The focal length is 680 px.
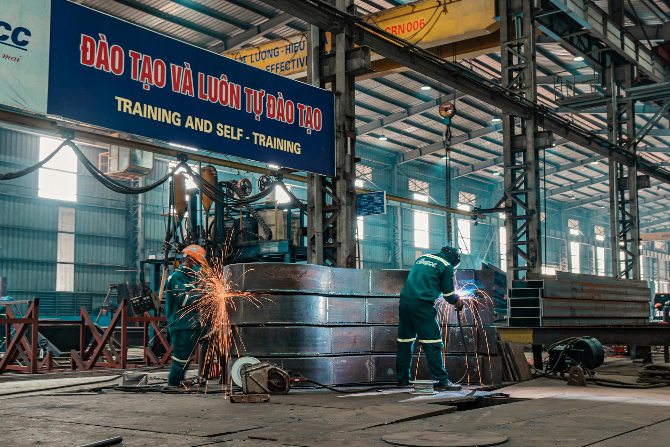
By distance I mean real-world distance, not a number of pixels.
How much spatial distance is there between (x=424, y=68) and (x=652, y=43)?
41.4ft

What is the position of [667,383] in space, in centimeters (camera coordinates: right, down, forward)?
(366, 176, 754)

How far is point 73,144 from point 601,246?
4854cm

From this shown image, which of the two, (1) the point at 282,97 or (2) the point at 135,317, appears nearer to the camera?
(1) the point at 282,97

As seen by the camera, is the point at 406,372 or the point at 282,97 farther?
the point at 282,97

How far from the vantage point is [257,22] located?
63.6 ft

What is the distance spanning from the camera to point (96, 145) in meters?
24.1

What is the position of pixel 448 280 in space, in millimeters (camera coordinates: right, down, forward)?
(1211, 604, 7293)

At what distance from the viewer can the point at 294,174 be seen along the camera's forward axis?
488 inches

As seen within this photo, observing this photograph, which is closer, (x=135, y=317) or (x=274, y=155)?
(x=274, y=155)

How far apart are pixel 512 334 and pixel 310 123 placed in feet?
15.5

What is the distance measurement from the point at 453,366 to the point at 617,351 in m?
8.28

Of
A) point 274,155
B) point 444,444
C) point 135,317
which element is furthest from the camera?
point 135,317

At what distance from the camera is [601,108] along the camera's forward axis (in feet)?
69.4

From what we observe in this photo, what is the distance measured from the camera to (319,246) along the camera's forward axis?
30.8 ft

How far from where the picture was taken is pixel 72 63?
6695 mm

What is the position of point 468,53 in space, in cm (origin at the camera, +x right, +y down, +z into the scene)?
(299, -378, 1527)

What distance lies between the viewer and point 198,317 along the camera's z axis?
744 cm

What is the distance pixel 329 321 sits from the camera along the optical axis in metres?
7.29

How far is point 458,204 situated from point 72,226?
20577mm

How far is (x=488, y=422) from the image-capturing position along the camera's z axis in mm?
4727

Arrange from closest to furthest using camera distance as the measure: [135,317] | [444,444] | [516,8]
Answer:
[444,444] → [135,317] → [516,8]

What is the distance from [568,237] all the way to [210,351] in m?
43.2
